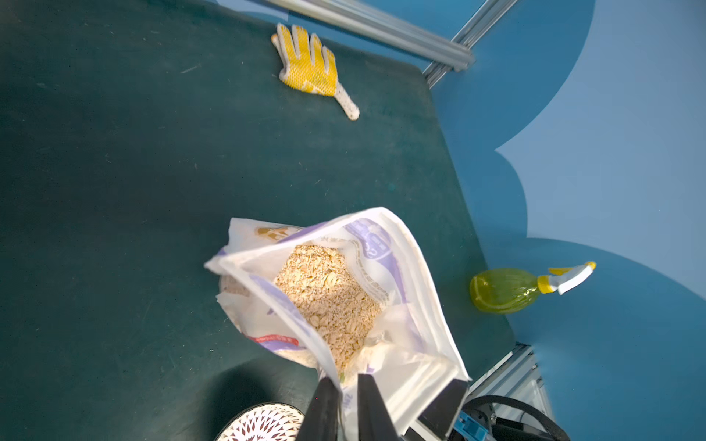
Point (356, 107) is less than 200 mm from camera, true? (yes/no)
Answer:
No
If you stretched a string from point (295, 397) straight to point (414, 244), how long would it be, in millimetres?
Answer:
297 mm
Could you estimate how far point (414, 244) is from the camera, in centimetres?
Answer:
11.1 cm
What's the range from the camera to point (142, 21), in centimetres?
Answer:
31.9 cm
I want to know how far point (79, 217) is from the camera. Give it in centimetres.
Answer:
25.1 cm
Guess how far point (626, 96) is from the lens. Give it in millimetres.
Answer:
417 mm
